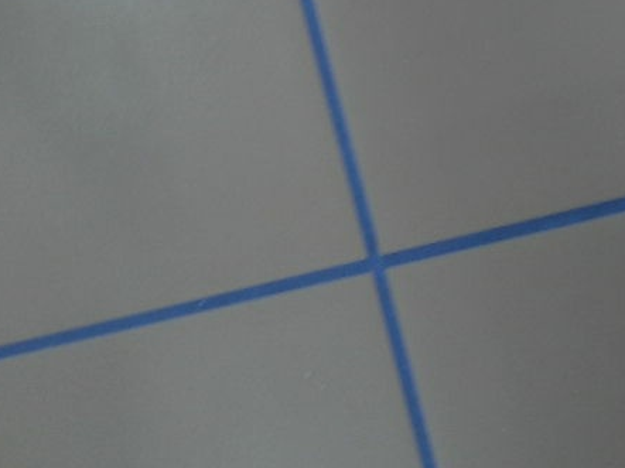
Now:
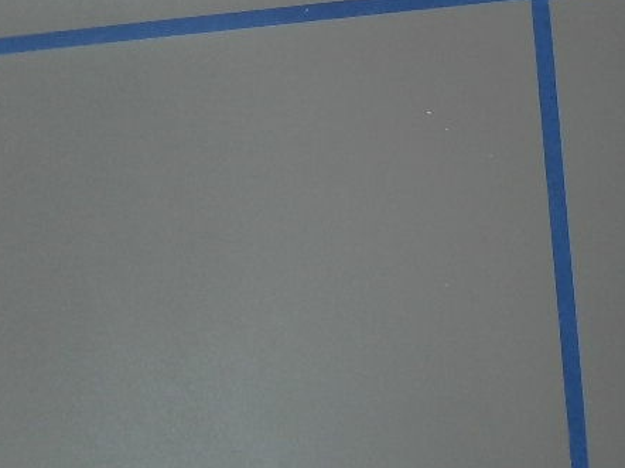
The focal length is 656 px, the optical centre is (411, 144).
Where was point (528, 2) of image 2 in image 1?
[371, 274]
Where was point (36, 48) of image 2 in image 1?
[1, 357]
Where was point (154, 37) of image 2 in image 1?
[88, 338]
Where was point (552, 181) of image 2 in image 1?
[414, 422]
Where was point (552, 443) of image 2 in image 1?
out of view
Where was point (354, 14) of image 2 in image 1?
[237, 301]
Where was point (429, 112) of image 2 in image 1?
[307, 375]
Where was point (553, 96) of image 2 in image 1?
[403, 350]
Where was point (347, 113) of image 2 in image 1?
[243, 383]
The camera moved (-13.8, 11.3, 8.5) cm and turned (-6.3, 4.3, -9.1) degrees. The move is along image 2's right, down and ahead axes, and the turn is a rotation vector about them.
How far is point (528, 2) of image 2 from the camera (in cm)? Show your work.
Match in image 1: (371, 274)
Lens distortion: small
Corrected for the turn = (371, 274) rotated by (6.3, -4.3, 9.1) degrees = (308, 190)
Parallax in x = 308 - 528 = -220 px
Pixels from centre = 308 - 411 = -103 px
Depth = (focal length × move right - pixels from centre × move ahead) / parallax = (656 × (-13.8) - (-103) × 8.5) / (-220) = (-9052.8 - (-875.5)) / (-220) = -8177.3 / (-220) = 37.2 cm
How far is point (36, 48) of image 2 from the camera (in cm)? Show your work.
Match in image 1: (1, 357)
Lens distortion: small
Corrected for the turn = (1, 357) rotated by (6.3, -4.3, 9.1) degrees = (-84, 217)
Parallax in y = 217 - 48 = 169 px
Pixels from centre = 217 - 144 = 73 px
Depth = (focal length × move down - pixels from centre × move ahead) / parallax = (656 × 11.3 - 73 × 8.5) / 169 = (7412.8 - 620.5) / 169 = 6792.3 / 169 = 40.2 cm
